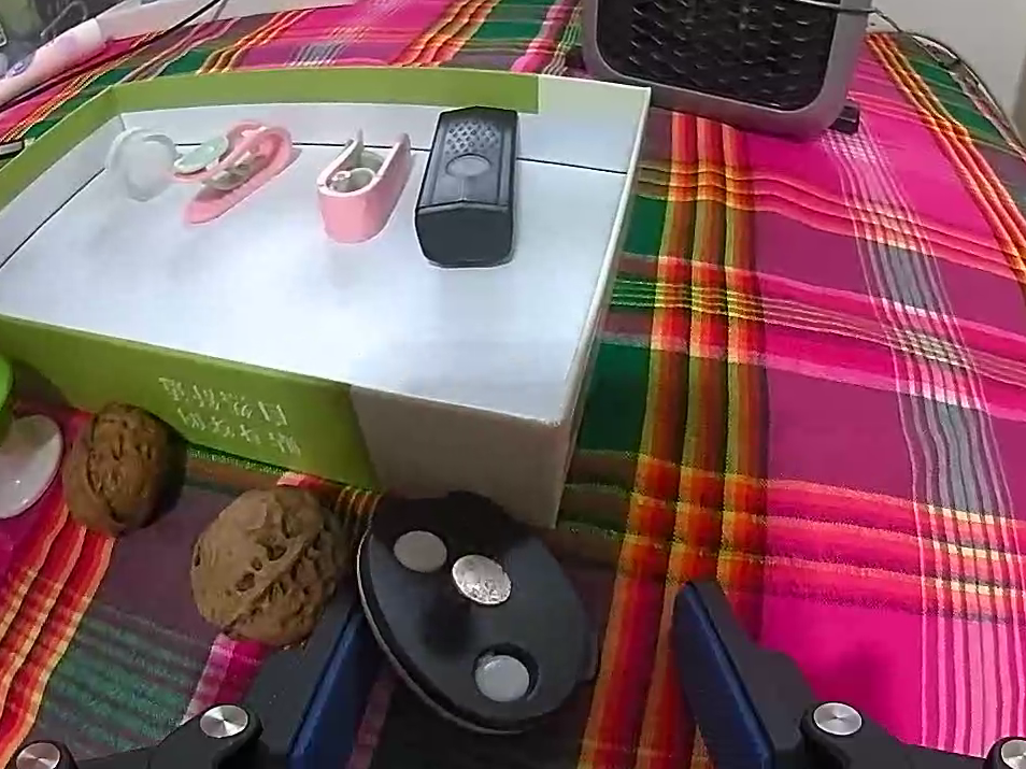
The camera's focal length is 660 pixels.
**Question:** Let me check the distance from the black oval key fob at <470, 603> to the black remote at <464, 219>. Measure in centimeters. Digits only.
**Answer:** 11.0

**Question:** How much is the width of the black remote at <464, 219> in centimeters? Digits only.
**Answer:** 2.6

**Question:** Which is more close to camera, the black remote at <464, 219> or the black oval key fob at <470, 603>?
**Answer:** black oval key fob

